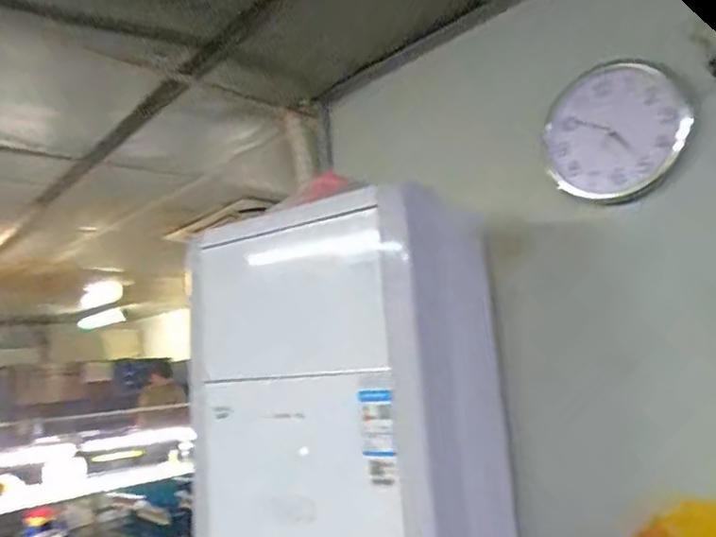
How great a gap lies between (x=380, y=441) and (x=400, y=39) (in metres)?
1.22

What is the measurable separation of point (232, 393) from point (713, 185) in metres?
1.06

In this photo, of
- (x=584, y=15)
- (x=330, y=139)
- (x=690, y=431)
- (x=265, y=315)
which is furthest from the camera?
(x=330, y=139)

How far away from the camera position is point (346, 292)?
1.65 meters

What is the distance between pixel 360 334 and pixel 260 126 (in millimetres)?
1077

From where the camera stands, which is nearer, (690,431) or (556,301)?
(690,431)

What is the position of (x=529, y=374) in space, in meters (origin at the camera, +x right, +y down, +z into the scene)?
(0.399, 0.247, 1.310)

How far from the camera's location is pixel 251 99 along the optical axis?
204.9cm

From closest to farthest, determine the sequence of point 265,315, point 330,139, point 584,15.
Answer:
point 584,15
point 265,315
point 330,139

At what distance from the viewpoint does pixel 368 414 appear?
99.0 cm

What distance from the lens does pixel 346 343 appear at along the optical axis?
177.4 centimetres

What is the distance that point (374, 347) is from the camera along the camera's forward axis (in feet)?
5.88

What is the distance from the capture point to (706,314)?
108.8 centimetres

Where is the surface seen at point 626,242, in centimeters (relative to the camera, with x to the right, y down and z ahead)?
(57.0, -5.5, 119.5)

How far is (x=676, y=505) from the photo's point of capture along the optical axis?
109.2 centimetres

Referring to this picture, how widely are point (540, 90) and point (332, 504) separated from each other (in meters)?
1.02

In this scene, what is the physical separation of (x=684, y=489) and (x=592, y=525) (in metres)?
0.21

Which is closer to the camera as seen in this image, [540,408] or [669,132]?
[669,132]

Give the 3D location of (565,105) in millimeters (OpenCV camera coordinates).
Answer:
(470, -370, 1279)

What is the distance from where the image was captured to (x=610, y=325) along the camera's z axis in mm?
1224

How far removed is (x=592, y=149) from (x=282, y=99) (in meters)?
1.16

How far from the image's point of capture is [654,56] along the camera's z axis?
1151 millimetres

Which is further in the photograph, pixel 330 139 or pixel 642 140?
pixel 330 139
